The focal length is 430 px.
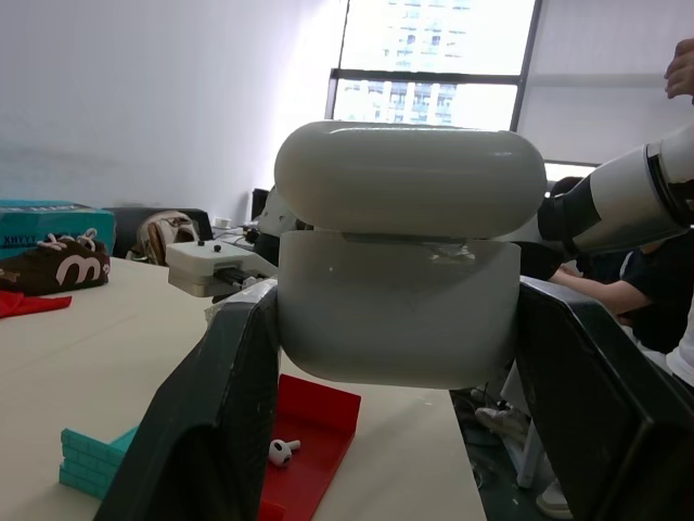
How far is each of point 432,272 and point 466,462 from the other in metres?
0.31

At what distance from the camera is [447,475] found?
1.046 feet

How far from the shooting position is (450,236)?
3.28 inches

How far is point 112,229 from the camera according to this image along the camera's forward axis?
2.698 feet

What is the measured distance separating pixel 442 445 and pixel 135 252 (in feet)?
3.15

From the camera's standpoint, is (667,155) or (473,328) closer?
(473,328)

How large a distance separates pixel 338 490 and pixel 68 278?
0.54 meters

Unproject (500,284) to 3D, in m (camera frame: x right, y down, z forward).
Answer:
(0.032, 0.004, 0.086)

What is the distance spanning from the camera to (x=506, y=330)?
0.09m

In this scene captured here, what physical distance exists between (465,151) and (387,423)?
0.34 m

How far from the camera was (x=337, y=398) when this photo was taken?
349 millimetres

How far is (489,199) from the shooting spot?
76 mm

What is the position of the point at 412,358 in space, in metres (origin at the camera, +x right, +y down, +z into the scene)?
(0.014, 0.019, 0.087)

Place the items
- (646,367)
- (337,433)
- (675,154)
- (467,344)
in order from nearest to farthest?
1. (646,367)
2. (467,344)
3. (675,154)
4. (337,433)

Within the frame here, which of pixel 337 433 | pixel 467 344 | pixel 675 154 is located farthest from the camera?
pixel 337 433

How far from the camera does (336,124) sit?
0.08 metres

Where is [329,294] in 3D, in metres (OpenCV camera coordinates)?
(-0.003, 0.006, 0.088)

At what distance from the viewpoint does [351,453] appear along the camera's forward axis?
32.9 centimetres

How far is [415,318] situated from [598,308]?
0.108 feet

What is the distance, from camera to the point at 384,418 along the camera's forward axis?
38.6 centimetres

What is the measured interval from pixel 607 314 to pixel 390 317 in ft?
0.13

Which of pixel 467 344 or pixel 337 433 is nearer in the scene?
pixel 467 344
